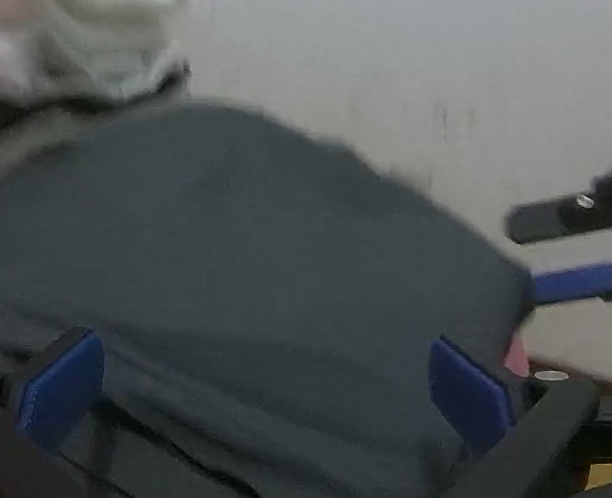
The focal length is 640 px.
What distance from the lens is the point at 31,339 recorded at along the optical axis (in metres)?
0.183

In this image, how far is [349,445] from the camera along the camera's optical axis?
17.1cm

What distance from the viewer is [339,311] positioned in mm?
227

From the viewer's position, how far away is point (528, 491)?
72mm

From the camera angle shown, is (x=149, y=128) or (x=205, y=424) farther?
(x=149, y=128)

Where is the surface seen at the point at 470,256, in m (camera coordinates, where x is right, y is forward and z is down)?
(0.078, 0.299, 0.004)

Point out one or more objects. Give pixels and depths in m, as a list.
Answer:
- dark grey folded garment (230,262): 0.239 m

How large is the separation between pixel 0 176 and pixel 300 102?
92.5 cm

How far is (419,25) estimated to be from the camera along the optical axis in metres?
1.043

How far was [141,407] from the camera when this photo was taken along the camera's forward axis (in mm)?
174

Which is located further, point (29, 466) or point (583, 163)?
point (583, 163)

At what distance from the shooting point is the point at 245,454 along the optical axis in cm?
16.6

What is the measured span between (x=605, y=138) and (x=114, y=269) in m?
1.019

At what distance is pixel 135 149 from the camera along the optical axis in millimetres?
306

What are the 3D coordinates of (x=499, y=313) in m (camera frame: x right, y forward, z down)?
(0.083, 0.268, 0.029)

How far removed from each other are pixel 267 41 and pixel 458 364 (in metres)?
1.071

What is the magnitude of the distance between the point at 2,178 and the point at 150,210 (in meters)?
0.071
